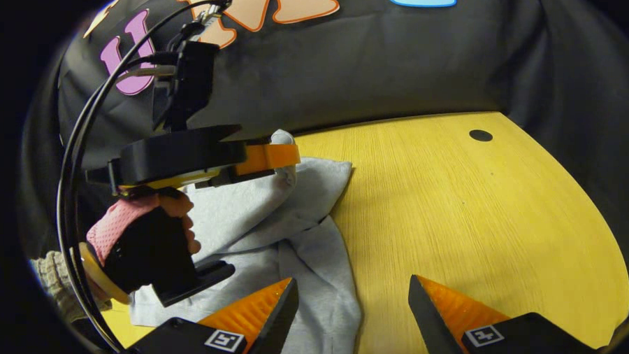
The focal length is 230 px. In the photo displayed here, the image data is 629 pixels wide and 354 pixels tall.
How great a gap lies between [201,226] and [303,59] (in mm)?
440

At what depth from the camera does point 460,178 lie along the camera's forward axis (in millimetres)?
290

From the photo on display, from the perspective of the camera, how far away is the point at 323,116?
1.730 feet

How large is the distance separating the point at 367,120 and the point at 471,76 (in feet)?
0.966

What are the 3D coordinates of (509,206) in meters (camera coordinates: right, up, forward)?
(0.263, -0.041, 0.216)

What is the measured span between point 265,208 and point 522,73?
695 mm

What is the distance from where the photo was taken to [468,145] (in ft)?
1.132

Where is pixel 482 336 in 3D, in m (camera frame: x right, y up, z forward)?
(0.062, -0.071, 0.046)

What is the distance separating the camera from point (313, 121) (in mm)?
541

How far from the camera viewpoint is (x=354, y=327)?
169mm

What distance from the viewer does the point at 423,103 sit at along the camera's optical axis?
457mm

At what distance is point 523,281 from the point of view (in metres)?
0.133

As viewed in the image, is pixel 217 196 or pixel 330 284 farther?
pixel 217 196

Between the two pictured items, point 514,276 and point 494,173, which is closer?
point 514,276

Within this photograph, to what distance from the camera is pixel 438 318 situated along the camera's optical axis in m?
0.074

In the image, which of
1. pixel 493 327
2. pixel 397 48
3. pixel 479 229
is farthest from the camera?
pixel 397 48

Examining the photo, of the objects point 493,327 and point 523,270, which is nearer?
point 493,327

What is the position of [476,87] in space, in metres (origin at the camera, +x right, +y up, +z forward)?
(0.376, 0.259, 0.394)

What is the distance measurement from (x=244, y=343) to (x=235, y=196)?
0.331 m

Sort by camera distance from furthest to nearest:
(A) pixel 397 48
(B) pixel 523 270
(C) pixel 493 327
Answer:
(A) pixel 397 48 → (B) pixel 523 270 → (C) pixel 493 327

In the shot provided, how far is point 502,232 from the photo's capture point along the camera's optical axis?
0.193 m

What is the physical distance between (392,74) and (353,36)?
0.134 meters

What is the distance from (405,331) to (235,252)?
250mm
